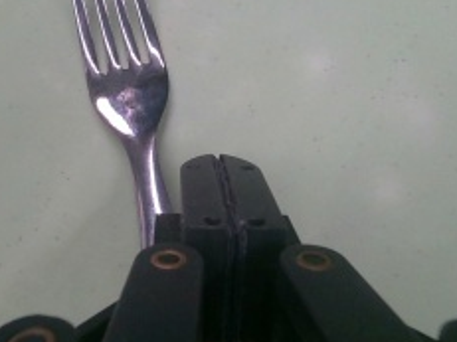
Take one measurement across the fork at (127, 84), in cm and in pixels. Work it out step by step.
Real span ≈ 2.4 cm
Edges: (89, 92), (166, 77)
Span in pixels = √((166 - 89)² + (92 - 77)²) = 78 px
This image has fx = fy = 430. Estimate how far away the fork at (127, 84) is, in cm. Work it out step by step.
Depth = focal length × real span / span in pixels = 430 × 2.4 / 78 = 13.2 cm
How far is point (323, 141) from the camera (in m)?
0.124
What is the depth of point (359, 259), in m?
0.115
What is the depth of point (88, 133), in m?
0.129
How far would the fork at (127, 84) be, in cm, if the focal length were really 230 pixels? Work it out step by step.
Depth = focal length × real span / span in pixels = 230 × 2.4 / 78 = 7.1 cm
